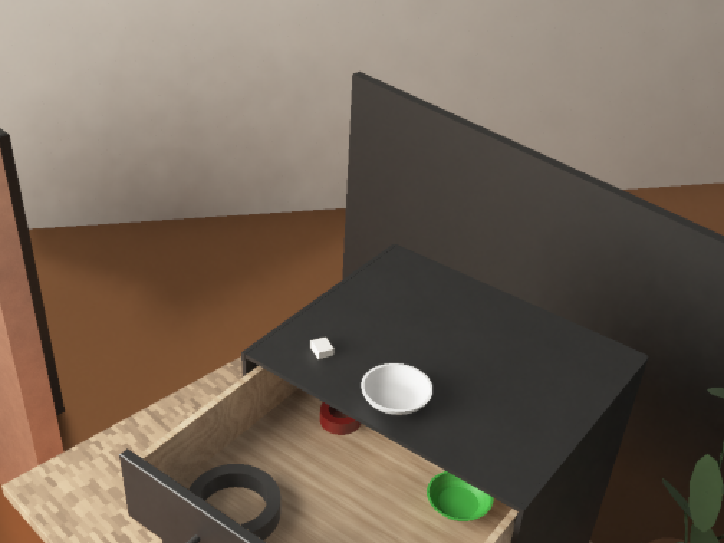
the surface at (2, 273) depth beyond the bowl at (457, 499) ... 0.962 metres.
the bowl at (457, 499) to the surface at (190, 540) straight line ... 0.315 metres.
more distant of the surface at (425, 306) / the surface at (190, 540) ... The surface at (425, 306).
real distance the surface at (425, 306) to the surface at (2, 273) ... 1.205 metres.
